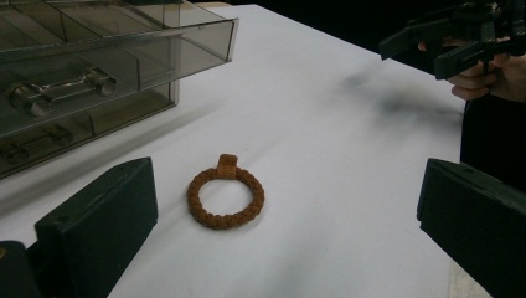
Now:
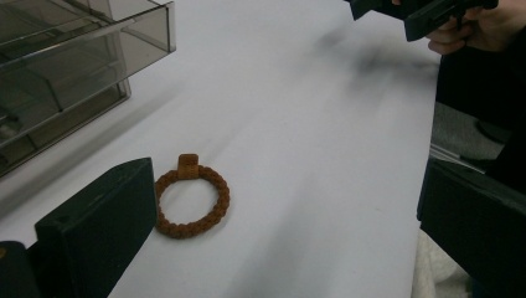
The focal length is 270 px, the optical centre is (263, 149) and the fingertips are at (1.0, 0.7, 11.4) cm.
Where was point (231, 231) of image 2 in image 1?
[263, 229]
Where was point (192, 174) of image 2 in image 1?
[230, 174]
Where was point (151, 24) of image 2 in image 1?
[215, 36]
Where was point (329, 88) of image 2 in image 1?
[356, 121]
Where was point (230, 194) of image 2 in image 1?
[265, 195]
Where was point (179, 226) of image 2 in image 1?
[216, 216]
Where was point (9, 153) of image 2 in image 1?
[75, 134]
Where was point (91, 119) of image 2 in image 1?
[142, 118]
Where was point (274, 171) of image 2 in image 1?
[306, 183]
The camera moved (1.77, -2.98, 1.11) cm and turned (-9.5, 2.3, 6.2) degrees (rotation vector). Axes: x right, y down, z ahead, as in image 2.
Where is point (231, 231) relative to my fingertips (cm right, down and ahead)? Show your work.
Match in image 1: (263, 229)
Lens distortion: small
Corrected for the turn = (263, 229) rotated by (9.5, -2.3, -6.2) degrees = (258, 182)
Parallax in y = 182 − 231 = -49 px
Pixels from centre = 182 − 149 = 33 px
Depth = (focal length × move down − pixels from centre × move ahead) ÷ parallax = (270 × (-2.98) − 33 × 1.11) ÷ (-49) = (-804.6 − 36.63) ÷ (-49) = -841.23 ÷ (-49) = 17.2 cm
Right of the camera = (x − centre x) × depth ÷ focal length = (231 − 263) × 17.2 ÷ 270 = -2.0 cm
Down from the camera = (y − centre y) × depth ÷ focal length = (231 − 149) × 17.2 ÷ 270 = 5.2 cm
From the fingertips = (right, down, depth) − fingertips = (-2.0, 5.2, 17.2) − (1.0, 0.7, 11.4) = (-3.0, 4.5, 5.8) cm
Would closing now pinch that exact spot? no
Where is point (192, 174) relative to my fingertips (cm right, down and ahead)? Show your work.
Match in image 1: (230, 174)
Lens distortion: small
Corrected for the turn = (230, 174) rotated by (9.5, -2.3, -6.2) degrees = (220, 133)
Parallax in y = 133 − 174 = -41 px
Pixels from centre = 133 − 149 = -16 px
Depth = (focal length × move down − pixels from centre × move ahead) ÷ parallax = (270 × (-2.98) − (-16) × 1.11) ÷ (-41) = (-804.6 − (-17.76)) ÷ (-41) = -786.84 ÷ (-41) = 19.2 cm
Right of the camera = (x − centre x) × depth ÷ focal length = (192 − 263) × 19.2 ÷ 270 = -5.0 cm
Down from the camera = (y − centre y) × depth ÷ focal length = (174 − 149) × 19.2 ÷ 270 = 1.8 cm
From the fingertips = (right, down, depth) − fingertips = (-5.0, 1.8, 19.2) − (1.0, 0.7, 11.4) = (-6.0, 1.1, 7.8) cm
Would closing now pinch that exact spot? no
